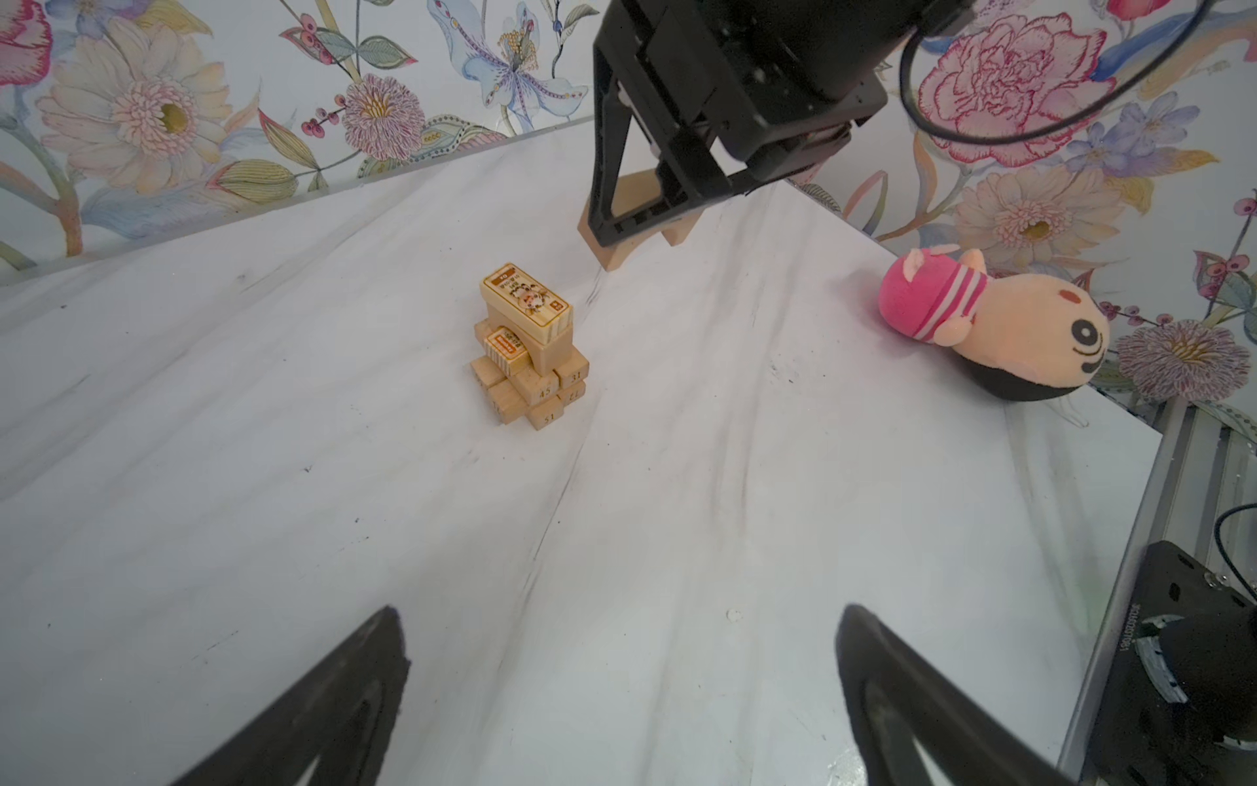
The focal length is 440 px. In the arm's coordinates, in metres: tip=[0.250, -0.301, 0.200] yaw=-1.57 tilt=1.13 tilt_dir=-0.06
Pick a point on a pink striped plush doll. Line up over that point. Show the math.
Pink striped plush doll: at (992, 326)
Where the gripper would land: (573, 705)
Error right in the picture ≈ 0.345 m
Error up in the picture ≈ 0.248 m
Picture right, in the arm's axes = (cos(yaw), sin(yaw)) = (cos(-1.57), sin(-1.57)) = (0.001, -1.000)
Picture up, in the arm's axes = (-sin(yaw), cos(yaw)) = (1.000, 0.001)
Move = error right * picture right + error up * picture up = 0.345 * (0.001, -1.000) + 0.248 * (1.000, 0.001) = (0.248, -0.345) m
Target = tip + move = (0.250, -0.301) + (0.248, -0.345) = (0.498, -0.646) m
Distance to move = sqrt(0.248^2 + (-0.345)^2) = 0.425 m
Already lined up (within 0.02 m)? 0.425 >= 0.02, so no
